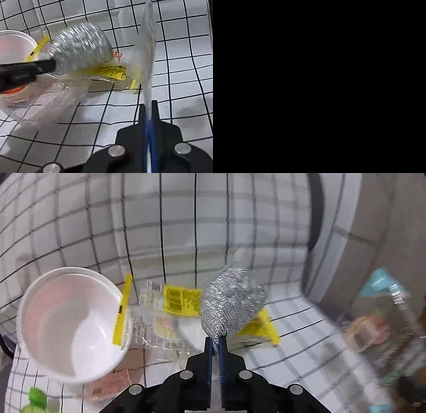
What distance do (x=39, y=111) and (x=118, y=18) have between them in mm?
216

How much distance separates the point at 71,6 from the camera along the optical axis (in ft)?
1.21

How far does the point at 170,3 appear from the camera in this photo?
323 mm

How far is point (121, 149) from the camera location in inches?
3.19

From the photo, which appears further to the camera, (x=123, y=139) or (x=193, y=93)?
(x=193, y=93)

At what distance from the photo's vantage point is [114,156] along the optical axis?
7.8 centimetres

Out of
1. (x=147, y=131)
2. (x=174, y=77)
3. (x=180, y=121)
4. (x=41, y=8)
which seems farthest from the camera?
(x=41, y=8)

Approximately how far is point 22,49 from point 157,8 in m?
0.30

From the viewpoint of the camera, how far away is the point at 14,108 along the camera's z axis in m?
0.35

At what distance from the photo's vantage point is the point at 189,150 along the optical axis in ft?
0.25

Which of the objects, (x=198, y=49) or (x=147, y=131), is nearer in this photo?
(x=147, y=131)

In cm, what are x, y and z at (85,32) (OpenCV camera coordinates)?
(-3.1, -7.6, 28.3)

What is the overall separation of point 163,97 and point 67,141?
0.481 ft

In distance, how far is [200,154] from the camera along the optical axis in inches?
2.84

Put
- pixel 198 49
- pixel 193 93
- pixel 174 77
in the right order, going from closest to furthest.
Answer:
1. pixel 193 93
2. pixel 174 77
3. pixel 198 49

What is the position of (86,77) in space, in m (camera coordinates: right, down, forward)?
(-0.030, -0.014, 0.315)

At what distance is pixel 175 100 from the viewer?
0.27 metres

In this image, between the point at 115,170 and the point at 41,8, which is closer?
the point at 115,170

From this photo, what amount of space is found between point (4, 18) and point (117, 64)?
27.7 centimetres

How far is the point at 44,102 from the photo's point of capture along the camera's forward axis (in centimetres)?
34.6

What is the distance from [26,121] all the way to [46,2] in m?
0.23

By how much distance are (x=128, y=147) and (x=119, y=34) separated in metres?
0.32

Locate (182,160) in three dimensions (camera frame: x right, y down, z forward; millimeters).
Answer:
(28, 30, 73)
